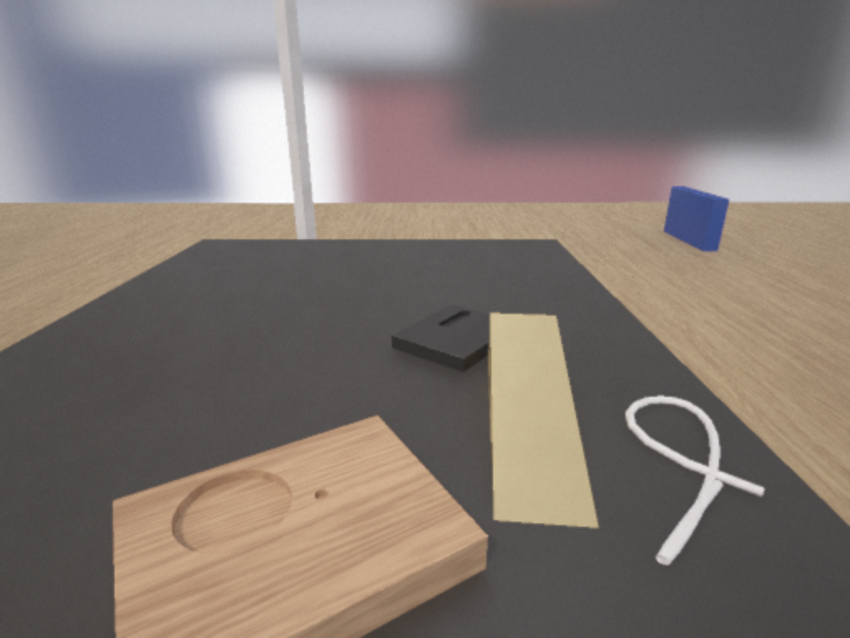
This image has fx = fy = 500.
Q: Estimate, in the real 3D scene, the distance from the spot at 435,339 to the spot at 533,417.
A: 13 cm.
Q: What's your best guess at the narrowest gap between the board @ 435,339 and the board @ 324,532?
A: 11 cm.
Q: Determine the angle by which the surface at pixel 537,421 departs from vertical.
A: 76°.
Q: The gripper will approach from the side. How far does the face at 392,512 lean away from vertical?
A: 90°.
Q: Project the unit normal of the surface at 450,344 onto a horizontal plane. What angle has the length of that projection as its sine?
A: 2°.
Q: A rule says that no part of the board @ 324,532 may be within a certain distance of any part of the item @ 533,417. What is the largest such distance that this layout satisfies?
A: 2 cm.
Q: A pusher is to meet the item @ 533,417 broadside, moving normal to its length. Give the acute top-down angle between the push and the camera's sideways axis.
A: 6°.
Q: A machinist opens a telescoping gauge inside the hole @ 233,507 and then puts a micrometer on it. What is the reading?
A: 5 cm.
